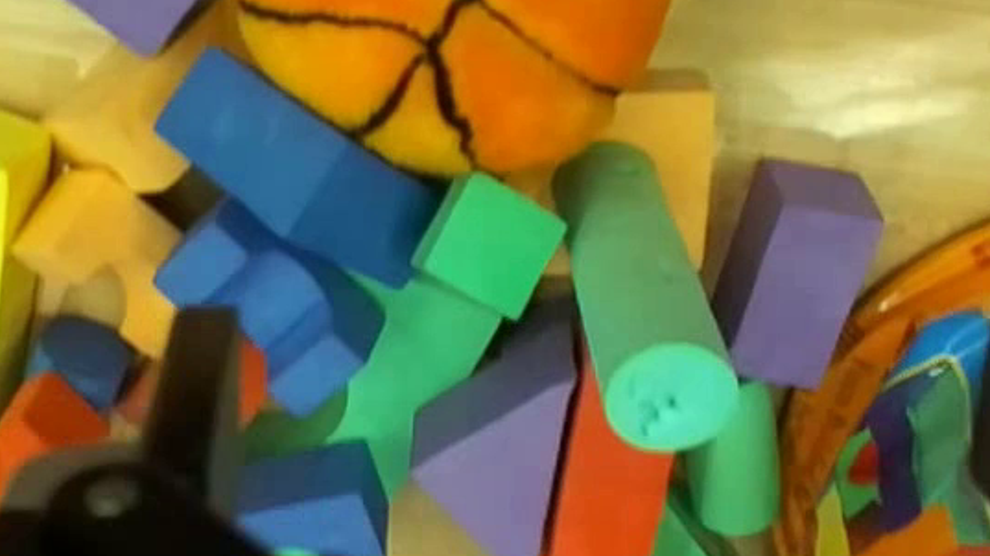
Q: Hey, how wide's the green block located at (489,240), in cm? A rough figure will do. Answer in JSON.
A: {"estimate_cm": 4}
